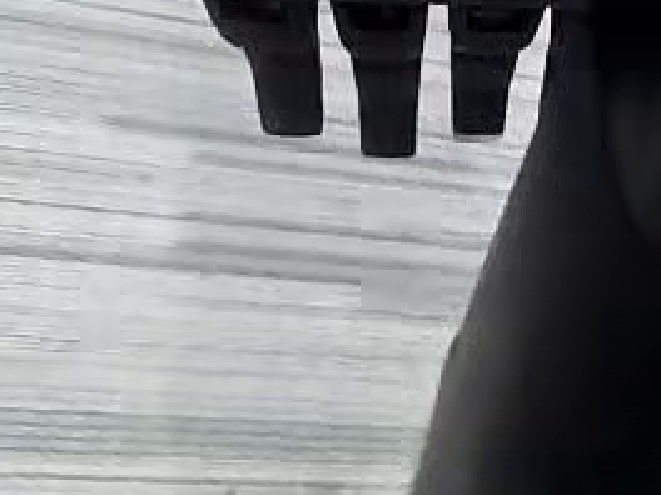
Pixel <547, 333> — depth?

The depth is 87mm.

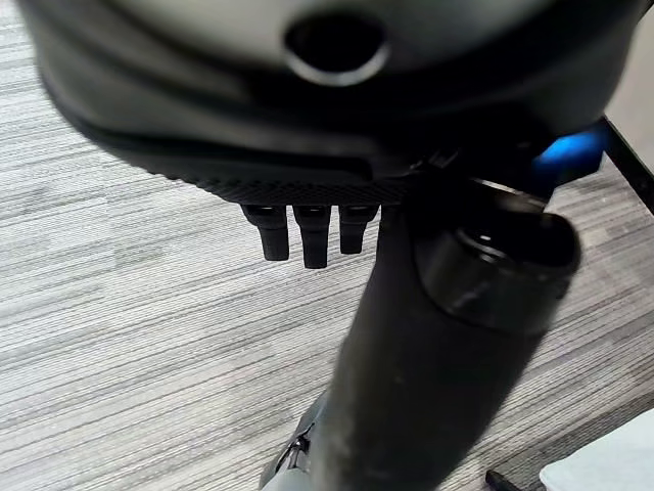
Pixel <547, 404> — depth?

The depth is 470mm.

